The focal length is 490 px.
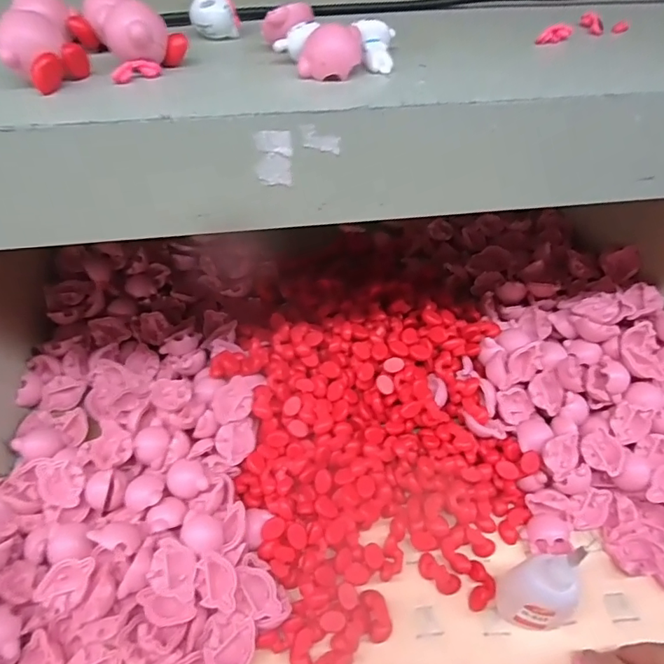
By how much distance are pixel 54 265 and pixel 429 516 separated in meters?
0.403

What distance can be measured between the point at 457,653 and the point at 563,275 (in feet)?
1.112

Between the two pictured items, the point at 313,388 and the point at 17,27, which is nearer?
the point at 17,27

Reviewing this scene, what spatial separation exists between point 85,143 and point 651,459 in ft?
1.391

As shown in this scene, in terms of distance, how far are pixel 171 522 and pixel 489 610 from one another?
223mm

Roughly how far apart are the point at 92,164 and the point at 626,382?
15.45 inches

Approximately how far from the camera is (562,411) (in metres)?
0.381

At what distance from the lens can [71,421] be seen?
1.286 ft

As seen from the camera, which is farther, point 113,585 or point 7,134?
point 113,585

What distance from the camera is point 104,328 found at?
0.449 m

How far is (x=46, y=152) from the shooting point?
0.698ft

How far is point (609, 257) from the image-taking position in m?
0.458

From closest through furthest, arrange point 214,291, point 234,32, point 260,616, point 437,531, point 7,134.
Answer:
1. point 7,134
2. point 234,32
3. point 260,616
4. point 437,531
5. point 214,291

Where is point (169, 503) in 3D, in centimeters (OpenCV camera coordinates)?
(-11.3, 11.9, 33.9)

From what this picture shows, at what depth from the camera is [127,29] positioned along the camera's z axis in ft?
0.736

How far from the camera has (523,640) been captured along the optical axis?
319 millimetres

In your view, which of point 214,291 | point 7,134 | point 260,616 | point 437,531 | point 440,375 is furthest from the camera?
point 214,291

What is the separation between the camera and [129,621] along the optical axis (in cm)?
30.2

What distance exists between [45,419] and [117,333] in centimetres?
9.6

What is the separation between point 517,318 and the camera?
17.24 inches

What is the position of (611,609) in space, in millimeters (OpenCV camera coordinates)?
(194, 192, 339)

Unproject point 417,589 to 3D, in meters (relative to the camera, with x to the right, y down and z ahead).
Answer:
(0.060, 0.179, 0.341)

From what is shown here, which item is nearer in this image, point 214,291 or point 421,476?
point 421,476
